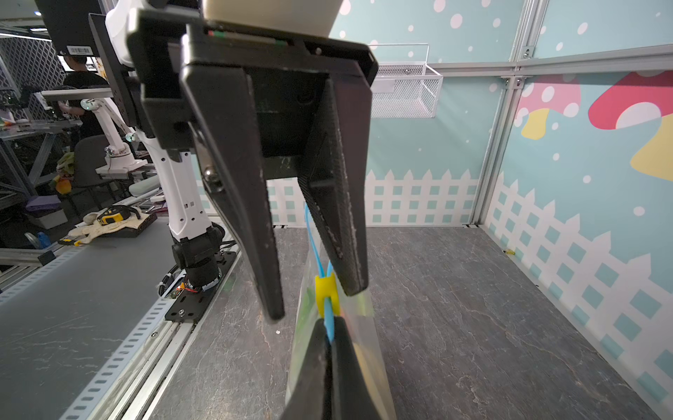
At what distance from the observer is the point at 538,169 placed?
1.877 feet

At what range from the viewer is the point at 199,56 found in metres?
0.078

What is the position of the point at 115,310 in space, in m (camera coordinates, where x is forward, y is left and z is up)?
(0.491, 0.450, -0.217)

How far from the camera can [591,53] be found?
41.7 cm

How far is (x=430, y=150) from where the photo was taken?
71.9 cm

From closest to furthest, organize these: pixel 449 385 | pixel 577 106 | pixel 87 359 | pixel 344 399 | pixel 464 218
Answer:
1. pixel 344 399
2. pixel 449 385
3. pixel 87 359
4. pixel 577 106
5. pixel 464 218

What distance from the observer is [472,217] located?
31.52 inches

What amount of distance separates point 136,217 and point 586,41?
1.202 meters

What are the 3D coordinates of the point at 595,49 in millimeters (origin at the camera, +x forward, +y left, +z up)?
(444, -502, 267)

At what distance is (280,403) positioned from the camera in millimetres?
344

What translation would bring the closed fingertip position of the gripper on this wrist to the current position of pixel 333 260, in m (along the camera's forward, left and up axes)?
(0.012, -0.002, 0.025)

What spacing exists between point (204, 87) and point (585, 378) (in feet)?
1.954

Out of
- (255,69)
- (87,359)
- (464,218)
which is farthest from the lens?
(464,218)

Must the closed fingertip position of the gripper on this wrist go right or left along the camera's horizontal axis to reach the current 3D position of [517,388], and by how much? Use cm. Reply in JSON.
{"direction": "right", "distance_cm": 28.2}

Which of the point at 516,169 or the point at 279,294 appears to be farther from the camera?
the point at 516,169

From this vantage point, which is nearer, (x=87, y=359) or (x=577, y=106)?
(x=87, y=359)

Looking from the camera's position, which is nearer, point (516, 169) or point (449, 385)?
point (449, 385)

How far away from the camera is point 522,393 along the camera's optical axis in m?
0.346

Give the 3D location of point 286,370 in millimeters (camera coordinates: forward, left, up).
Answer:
(383, 72, -260)

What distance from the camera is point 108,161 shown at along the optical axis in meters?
1.148

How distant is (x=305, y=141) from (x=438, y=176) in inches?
28.39

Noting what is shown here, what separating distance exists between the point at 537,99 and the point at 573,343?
0.498 metres

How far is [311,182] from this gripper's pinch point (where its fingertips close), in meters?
0.070

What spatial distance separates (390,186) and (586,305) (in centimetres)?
49.6

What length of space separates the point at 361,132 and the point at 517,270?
2.183 feet

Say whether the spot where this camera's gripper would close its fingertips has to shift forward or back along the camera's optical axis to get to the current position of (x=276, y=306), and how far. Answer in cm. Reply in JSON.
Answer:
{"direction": "back", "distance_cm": 1.9}

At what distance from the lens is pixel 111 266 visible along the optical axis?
1.987 ft
